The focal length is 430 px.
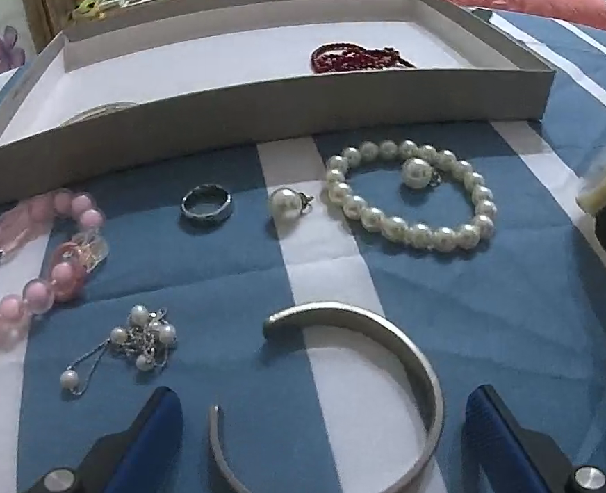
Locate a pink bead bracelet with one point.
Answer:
(14, 274)

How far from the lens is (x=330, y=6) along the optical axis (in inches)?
13.44

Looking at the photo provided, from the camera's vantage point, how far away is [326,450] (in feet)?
0.359

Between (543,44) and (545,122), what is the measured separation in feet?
0.608

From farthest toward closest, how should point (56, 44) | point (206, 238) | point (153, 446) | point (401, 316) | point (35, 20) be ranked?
point (35, 20) → point (56, 44) → point (206, 238) → point (401, 316) → point (153, 446)

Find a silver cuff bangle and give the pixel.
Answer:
[418, 386]

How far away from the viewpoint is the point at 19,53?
4.783ft

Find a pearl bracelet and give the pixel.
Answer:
[406,226]

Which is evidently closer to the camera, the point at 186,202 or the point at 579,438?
the point at 579,438

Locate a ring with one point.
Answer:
(206, 204)

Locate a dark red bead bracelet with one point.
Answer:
(359, 58)

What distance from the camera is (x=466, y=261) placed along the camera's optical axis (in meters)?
0.154

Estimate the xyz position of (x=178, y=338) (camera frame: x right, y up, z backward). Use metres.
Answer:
(-0.042, -0.030, -0.136)

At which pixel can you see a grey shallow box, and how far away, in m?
(258, 105), 0.190 m

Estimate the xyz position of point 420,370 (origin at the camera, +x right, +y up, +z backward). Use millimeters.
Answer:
(35, -37, -120)

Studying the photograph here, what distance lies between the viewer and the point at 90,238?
161 millimetres

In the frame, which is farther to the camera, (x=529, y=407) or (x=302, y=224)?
(x=302, y=224)

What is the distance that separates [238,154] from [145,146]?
46 mm

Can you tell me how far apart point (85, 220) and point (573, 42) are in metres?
0.491

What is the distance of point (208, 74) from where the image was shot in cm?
27.3

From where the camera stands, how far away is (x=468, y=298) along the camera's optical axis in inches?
5.60

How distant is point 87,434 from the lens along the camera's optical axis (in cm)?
11.2

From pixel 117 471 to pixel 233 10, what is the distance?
0.361m
